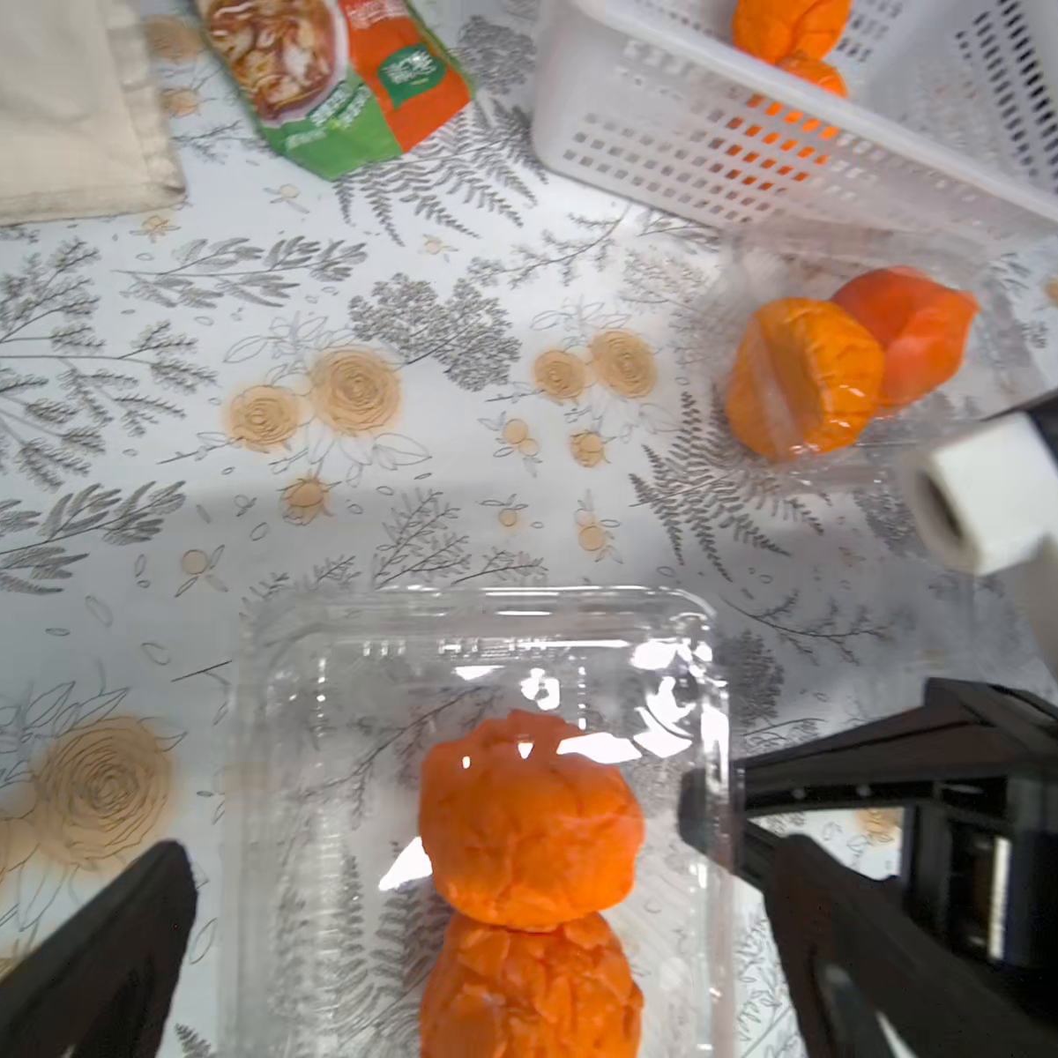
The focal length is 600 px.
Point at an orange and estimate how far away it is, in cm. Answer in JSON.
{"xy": [532, 828], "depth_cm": 16.5}
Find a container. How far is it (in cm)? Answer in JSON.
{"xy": [632, 75], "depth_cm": 27.5}
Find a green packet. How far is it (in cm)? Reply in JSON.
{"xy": [344, 71], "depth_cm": 30.8}
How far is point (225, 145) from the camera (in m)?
0.289
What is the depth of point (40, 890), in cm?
18.8
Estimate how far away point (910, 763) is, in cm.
14.6
